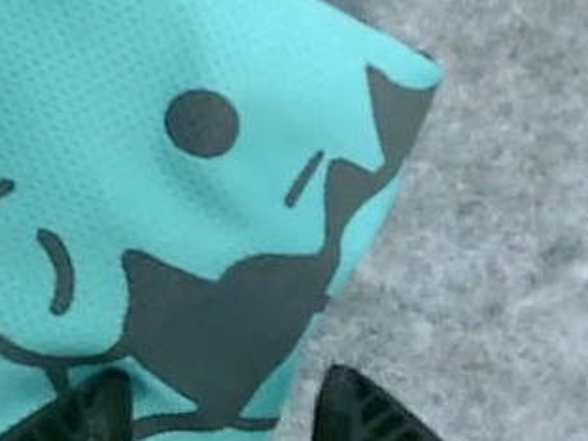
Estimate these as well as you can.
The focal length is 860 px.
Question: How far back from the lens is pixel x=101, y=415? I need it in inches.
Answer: 4.5 inches.

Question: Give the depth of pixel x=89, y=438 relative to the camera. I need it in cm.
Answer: 11.2 centimeters.

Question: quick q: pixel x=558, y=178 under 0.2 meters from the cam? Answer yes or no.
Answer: Yes.

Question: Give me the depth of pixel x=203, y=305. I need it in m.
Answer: 0.128 meters.

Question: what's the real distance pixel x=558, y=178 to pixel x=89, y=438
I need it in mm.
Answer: 96 millimeters.

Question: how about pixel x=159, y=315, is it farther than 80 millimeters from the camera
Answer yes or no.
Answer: Yes.

